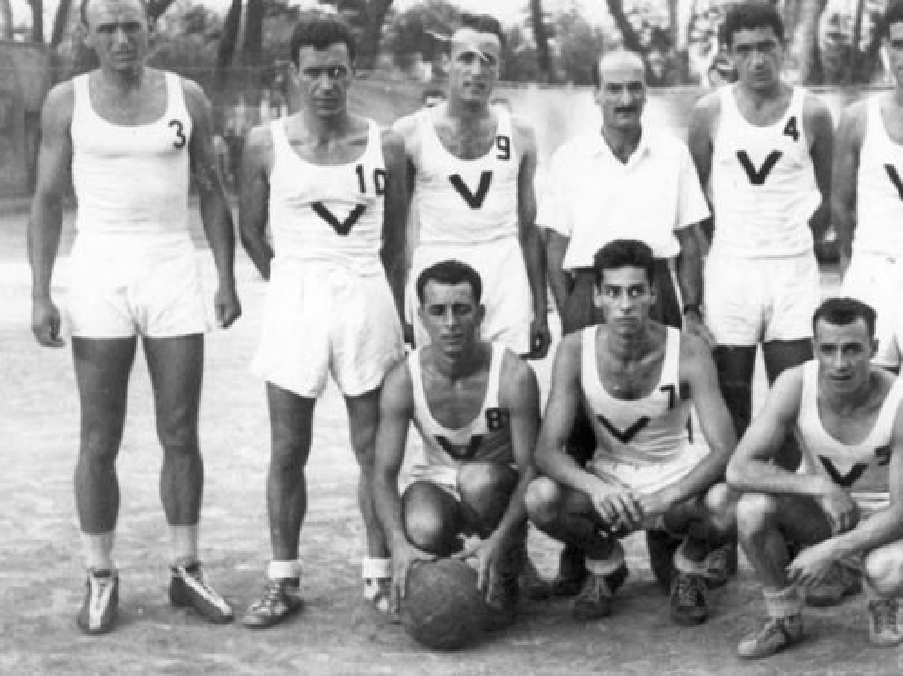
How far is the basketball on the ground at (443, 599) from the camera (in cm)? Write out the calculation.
Endpoints: (443, 558), (443, 650)
Physical size ≈ 30.0 cm
Apparent size = 650 - 558 = 92 px
Focal length ≈ 1510 px
Distance = focal length · physical size / apparent size = 1510 · 30.0 / 92 = 492.4 cm
